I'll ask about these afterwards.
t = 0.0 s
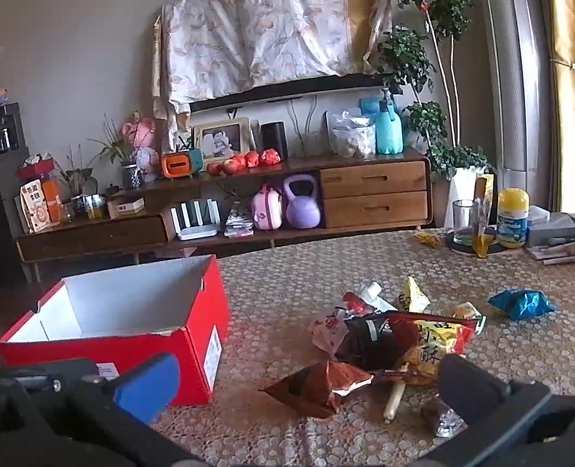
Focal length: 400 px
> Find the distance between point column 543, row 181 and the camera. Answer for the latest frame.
1.62 meters.
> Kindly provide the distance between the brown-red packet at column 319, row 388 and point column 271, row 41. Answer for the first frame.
1.87 meters.
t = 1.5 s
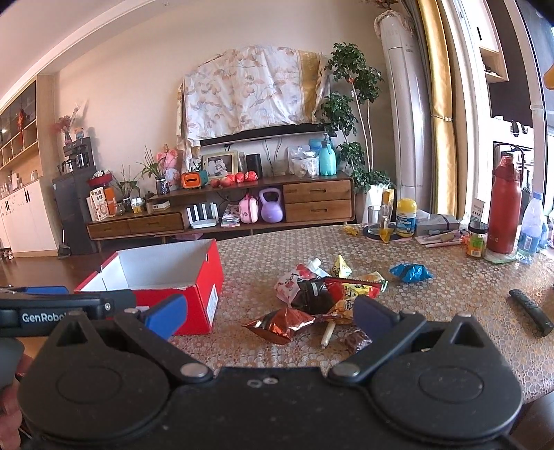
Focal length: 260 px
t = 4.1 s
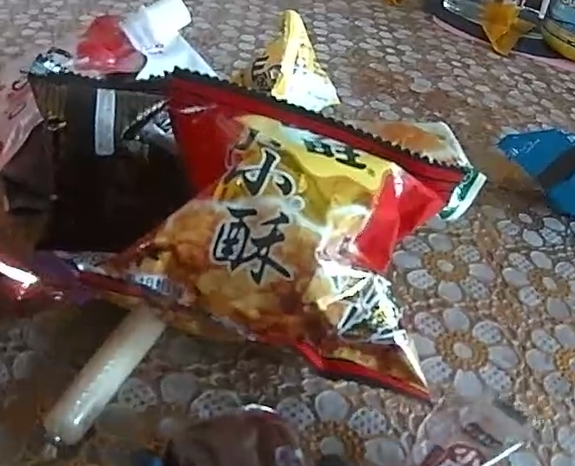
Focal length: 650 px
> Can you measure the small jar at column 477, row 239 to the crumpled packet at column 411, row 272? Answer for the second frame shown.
0.25 meters.
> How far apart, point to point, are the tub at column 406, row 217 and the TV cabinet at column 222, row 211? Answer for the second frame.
1.71 meters.
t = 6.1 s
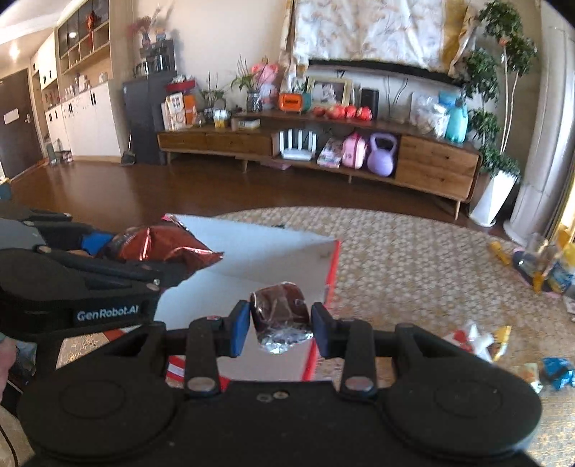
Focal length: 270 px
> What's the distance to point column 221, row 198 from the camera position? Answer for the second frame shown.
2.18 meters.
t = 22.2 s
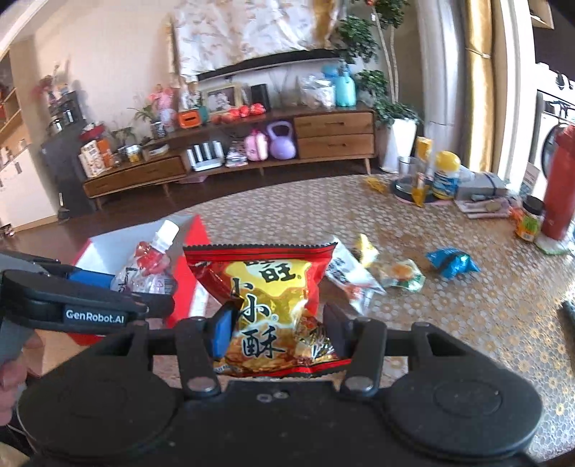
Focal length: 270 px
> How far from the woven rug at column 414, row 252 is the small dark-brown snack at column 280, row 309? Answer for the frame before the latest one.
0.44 meters.
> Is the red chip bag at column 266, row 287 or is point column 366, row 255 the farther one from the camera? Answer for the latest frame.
Point column 366, row 255.
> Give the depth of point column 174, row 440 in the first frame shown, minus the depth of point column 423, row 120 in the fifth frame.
-1.16 meters.
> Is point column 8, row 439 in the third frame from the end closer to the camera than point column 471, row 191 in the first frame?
Yes.
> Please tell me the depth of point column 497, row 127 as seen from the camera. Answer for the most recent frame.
1.12 meters.
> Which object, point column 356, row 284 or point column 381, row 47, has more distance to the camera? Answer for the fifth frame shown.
Point column 381, row 47.
